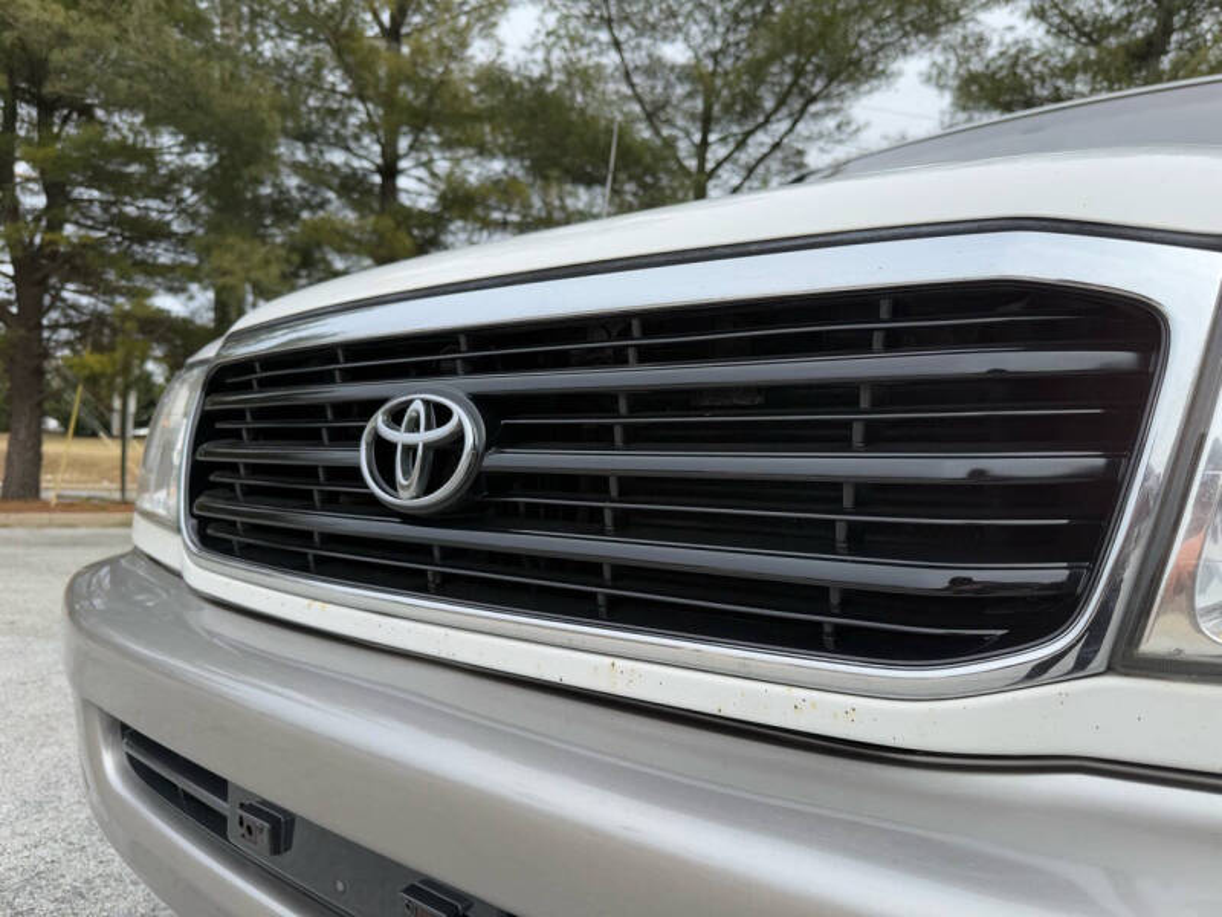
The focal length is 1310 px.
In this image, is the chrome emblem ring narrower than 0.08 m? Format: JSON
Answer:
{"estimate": false}
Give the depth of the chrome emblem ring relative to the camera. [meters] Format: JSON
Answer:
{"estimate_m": 1.18}
